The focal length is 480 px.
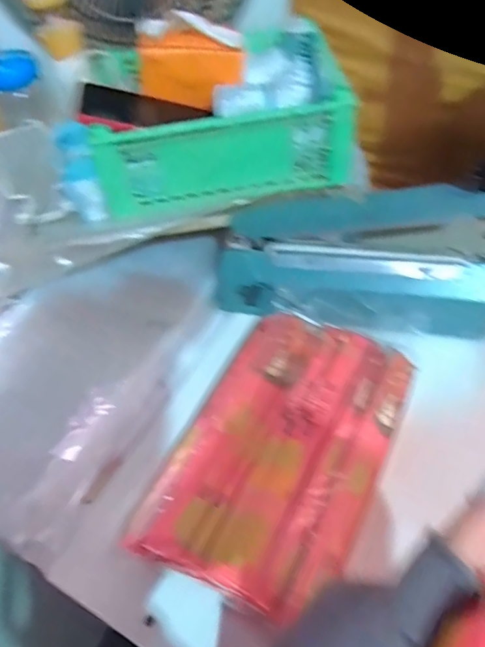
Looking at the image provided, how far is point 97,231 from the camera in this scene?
56.7cm

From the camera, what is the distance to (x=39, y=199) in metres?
0.546

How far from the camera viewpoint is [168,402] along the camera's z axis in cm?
51.9

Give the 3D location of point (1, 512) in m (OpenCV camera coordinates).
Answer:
(-0.224, 0.176, 0.451)

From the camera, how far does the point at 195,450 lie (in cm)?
45.0

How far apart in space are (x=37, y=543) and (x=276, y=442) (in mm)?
231

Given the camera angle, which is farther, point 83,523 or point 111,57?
point 111,57

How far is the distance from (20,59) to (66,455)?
43.8 cm

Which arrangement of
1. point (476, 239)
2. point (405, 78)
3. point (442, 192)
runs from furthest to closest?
point (405, 78)
point (476, 239)
point (442, 192)

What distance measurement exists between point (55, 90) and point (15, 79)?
0.146ft

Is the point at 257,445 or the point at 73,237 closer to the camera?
the point at 257,445

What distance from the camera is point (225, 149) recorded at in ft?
1.780

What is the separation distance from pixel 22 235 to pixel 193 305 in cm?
21.2

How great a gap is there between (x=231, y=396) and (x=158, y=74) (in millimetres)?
369

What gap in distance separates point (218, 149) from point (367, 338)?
0.264 metres

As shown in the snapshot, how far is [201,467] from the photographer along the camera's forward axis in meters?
0.432

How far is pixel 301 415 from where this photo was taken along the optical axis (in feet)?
1.467

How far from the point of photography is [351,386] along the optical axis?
0.463m

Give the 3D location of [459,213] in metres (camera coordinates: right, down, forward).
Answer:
(0.213, -0.108, 0.477)

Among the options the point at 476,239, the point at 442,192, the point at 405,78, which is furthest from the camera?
the point at 405,78

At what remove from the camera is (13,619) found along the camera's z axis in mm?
823

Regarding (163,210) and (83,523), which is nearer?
(83,523)

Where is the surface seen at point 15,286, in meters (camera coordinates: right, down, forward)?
(-0.270, -0.044, 0.575)
